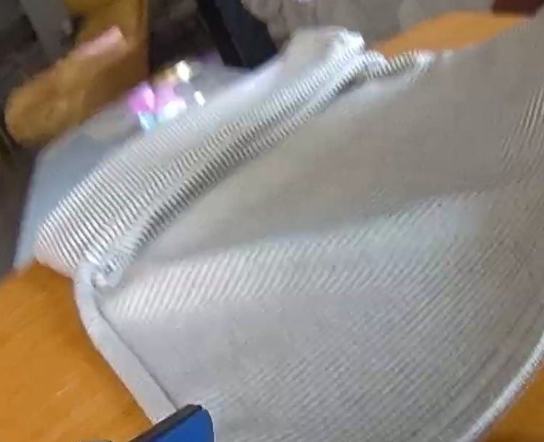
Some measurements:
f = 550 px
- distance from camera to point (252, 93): 17 in
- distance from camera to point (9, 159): 191 in
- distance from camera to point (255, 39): 100 in
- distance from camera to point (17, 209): 125 in
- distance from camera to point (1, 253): 102 in
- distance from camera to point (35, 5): 215 in
